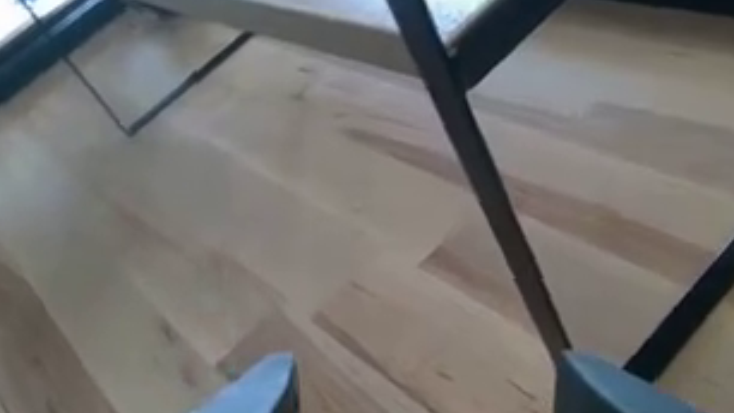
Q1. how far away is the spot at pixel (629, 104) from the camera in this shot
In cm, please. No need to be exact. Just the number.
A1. 36

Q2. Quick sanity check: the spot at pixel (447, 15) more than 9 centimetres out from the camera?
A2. yes

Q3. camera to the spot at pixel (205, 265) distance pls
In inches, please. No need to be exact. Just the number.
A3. 16

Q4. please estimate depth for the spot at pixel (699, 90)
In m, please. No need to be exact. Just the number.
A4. 0.34

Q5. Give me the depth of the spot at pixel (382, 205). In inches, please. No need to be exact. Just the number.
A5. 15

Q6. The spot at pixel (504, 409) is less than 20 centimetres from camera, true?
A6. no

